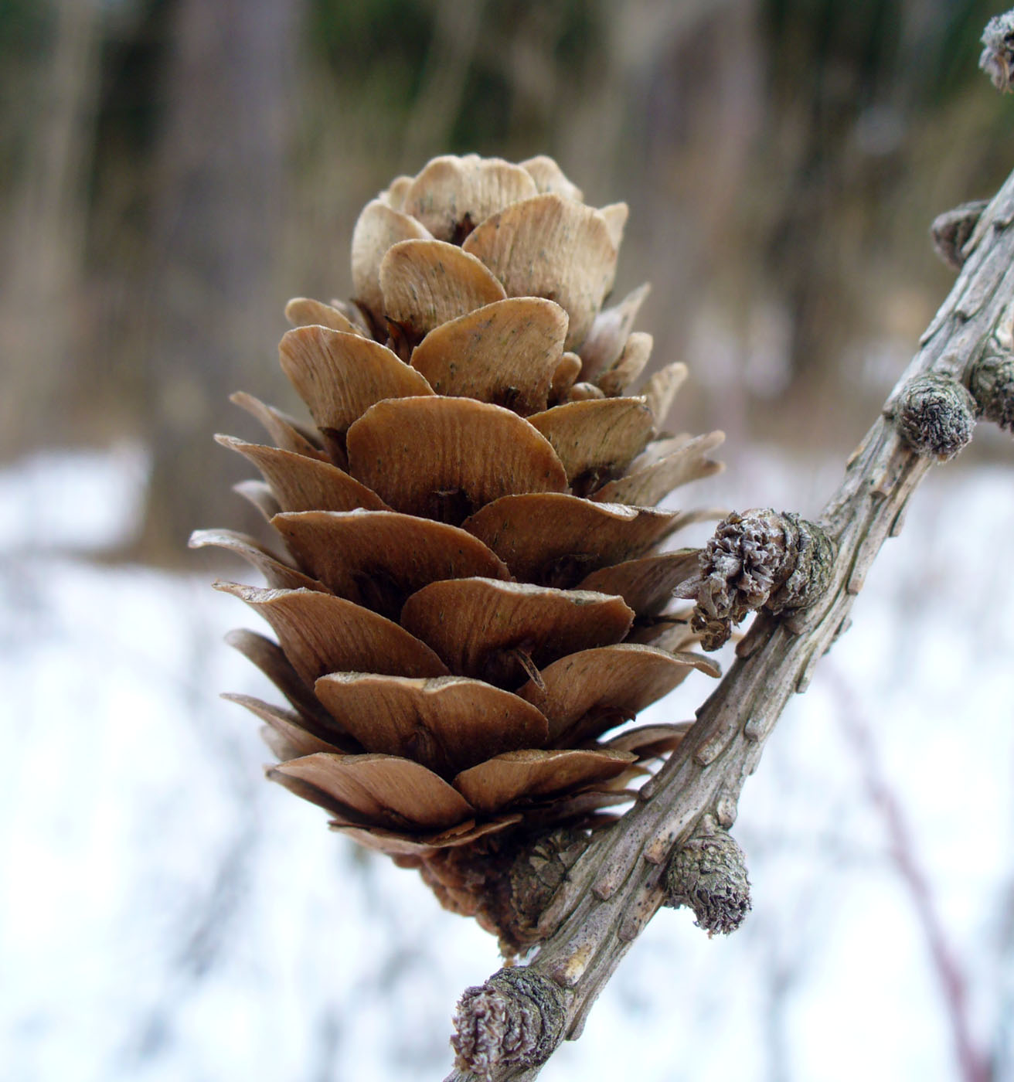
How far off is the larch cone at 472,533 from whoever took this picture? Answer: I'd estimate 5.4 centimetres.
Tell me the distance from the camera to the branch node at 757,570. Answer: I'd estimate 4.9 centimetres.
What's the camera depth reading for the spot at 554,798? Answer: It's 5.5 centimetres away.
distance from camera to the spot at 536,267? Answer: 5.8 centimetres from the camera.
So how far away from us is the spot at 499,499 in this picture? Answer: Somewhere near 5.3 centimetres.
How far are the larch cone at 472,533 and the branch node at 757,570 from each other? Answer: Roughly 1.3 centimetres.
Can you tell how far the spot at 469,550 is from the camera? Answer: About 5.2 centimetres from the camera.
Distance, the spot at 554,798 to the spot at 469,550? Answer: It comes to 1.2 centimetres.
